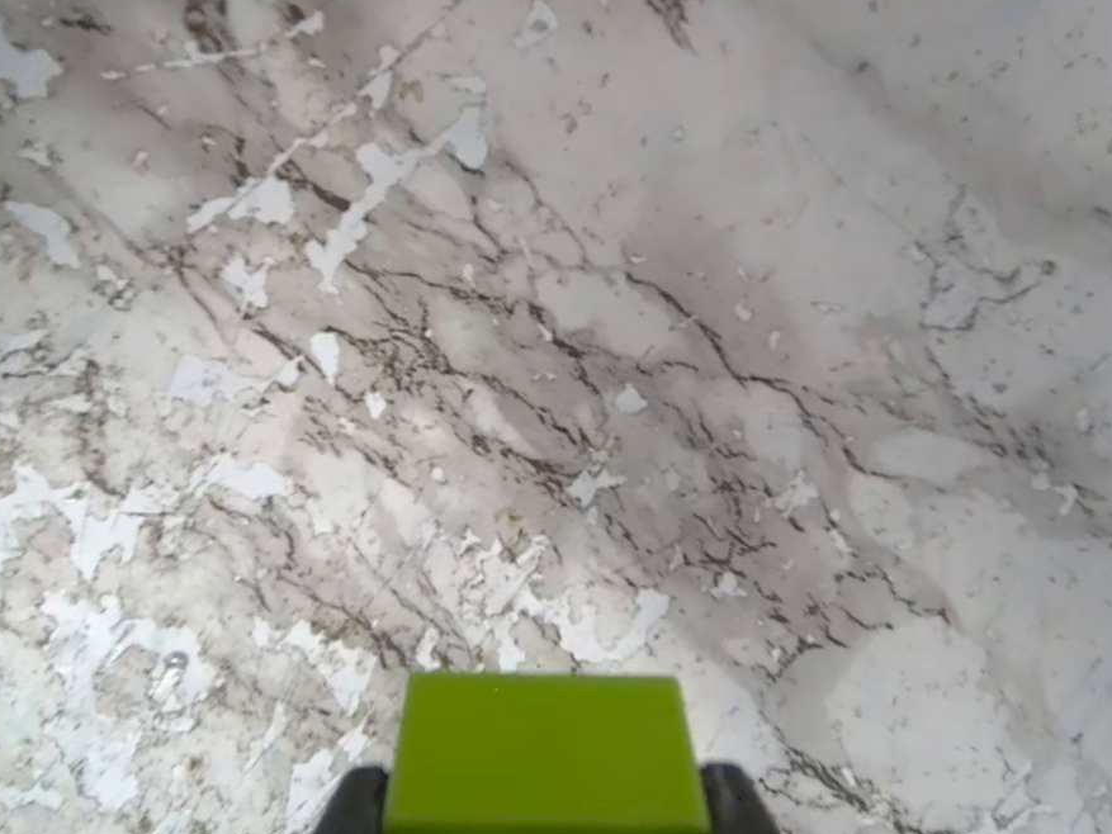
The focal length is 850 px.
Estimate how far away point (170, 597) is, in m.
0.169
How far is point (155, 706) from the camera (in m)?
0.172
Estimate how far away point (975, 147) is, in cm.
19.7
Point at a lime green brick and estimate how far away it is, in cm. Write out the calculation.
Pixel: (545, 821)
Opposite edges: (384, 823), (707, 827)
Apparent size = √((707 − 384)² + (827 − 823)²) = 323 px
True size ≈ 3.0 cm
Depth = focal length × true size ÷ apparent size = 850 × 3.0 ÷ 323 = 7.9 cm
